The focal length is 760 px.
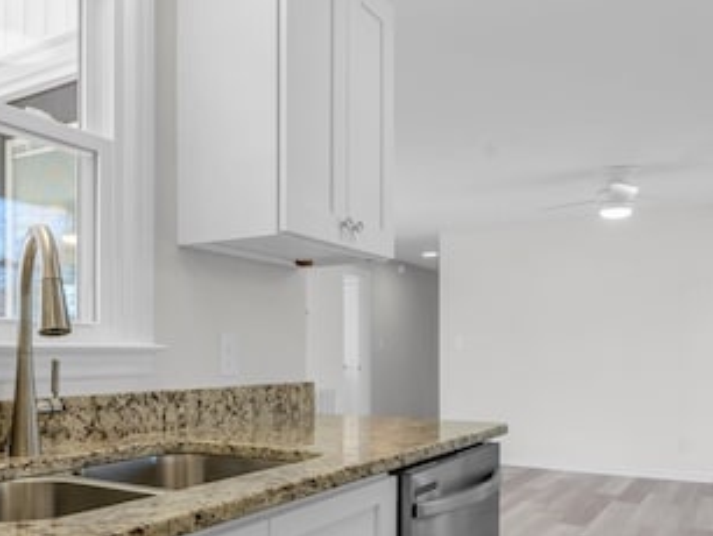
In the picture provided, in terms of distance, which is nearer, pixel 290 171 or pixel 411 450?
pixel 411 450

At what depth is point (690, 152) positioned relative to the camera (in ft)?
16.8

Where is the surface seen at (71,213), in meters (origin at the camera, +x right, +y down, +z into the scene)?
(-0.74, -0.14, 1.90)

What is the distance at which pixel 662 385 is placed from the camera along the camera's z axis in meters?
6.86

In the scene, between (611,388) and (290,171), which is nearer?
(290,171)

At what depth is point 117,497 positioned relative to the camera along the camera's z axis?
123 centimetres

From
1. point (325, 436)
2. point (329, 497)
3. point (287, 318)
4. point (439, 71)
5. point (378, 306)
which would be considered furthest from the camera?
point (378, 306)

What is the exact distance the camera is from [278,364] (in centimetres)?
244

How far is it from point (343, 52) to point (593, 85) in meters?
2.09

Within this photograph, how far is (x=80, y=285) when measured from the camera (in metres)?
1.88

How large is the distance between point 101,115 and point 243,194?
42 cm

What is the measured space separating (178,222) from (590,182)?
4.42m

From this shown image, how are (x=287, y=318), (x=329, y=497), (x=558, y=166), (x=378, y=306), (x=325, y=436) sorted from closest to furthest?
(x=329, y=497), (x=325, y=436), (x=287, y=318), (x=558, y=166), (x=378, y=306)

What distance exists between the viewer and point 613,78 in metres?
3.82

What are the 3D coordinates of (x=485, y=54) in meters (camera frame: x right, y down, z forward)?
(0.53, -0.89, 3.50)

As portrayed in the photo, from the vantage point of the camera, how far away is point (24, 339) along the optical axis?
4.61ft

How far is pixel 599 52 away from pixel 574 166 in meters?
1.94

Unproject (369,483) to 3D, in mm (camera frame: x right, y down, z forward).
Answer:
(22, 421, 1437)

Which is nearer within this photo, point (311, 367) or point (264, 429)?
point (264, 429)

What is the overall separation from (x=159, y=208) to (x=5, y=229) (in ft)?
1.31

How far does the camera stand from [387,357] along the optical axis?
9858 mm

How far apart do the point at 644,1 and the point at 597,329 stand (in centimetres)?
452

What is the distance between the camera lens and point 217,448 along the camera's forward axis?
1658 mm
